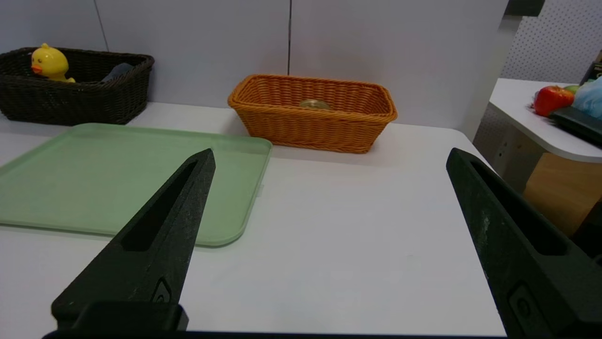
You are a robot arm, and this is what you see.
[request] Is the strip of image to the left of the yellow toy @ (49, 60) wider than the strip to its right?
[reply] No.
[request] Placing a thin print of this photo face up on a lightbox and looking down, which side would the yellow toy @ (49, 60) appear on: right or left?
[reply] Left.
